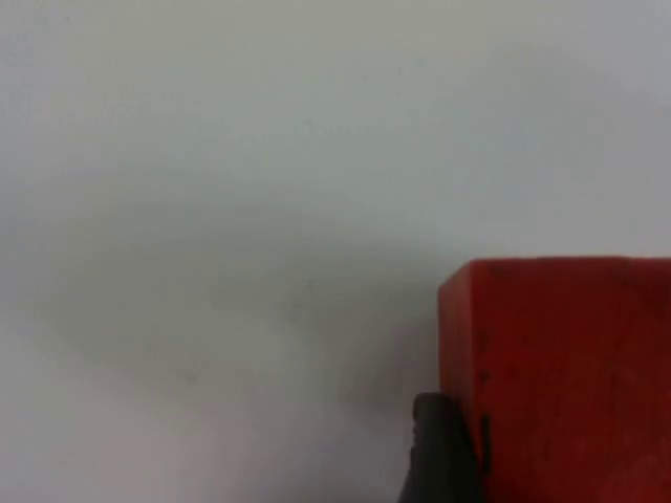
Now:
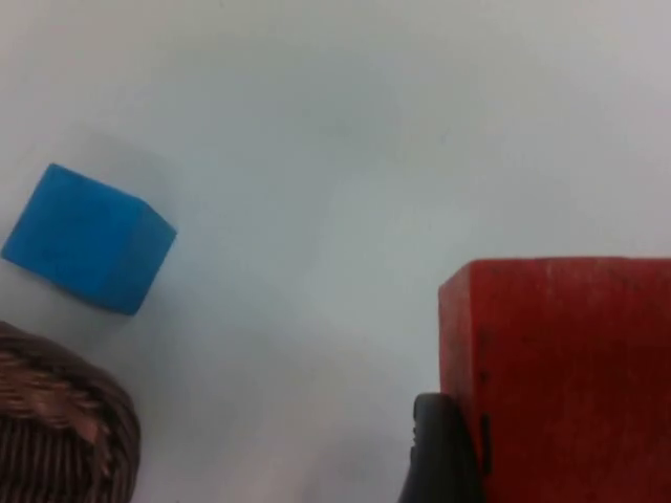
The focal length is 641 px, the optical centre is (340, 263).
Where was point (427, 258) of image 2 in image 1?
[424, 118]
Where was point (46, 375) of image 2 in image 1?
out of view
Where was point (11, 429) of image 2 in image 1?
out of view
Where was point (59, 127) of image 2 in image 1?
out of view
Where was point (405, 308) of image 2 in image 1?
[385, 229]
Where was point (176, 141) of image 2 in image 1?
out of view
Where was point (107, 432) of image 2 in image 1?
out of view
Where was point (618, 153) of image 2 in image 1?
out of view
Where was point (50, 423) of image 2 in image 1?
out of view
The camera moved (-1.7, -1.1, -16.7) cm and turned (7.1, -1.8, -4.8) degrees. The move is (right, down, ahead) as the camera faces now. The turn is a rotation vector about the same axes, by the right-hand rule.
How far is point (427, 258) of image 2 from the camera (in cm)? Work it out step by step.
Match in image 1: (424, 118)
Lens distortion: small
Without the rotation = (424, 118) rotated by (-7.1, 1.8, 4.8) degrees = (451, 207)
Parallax in y = 207 − 258 = -51 px
Pixels from centre = 207 − 263 = -56 px
Depth = (focal length × move down − pixels from centre × move ahead) / parallax = (641 × (-1.1) − (-56) × (-16.7)) / (-51) = (-705.1 − 935.2) / (-51) = -1640.3 / (-51) = 32.2 cm
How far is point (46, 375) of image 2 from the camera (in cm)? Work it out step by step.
Match in image 1: out of view, so can't triangulate
Depth ≈ 24.6 cm
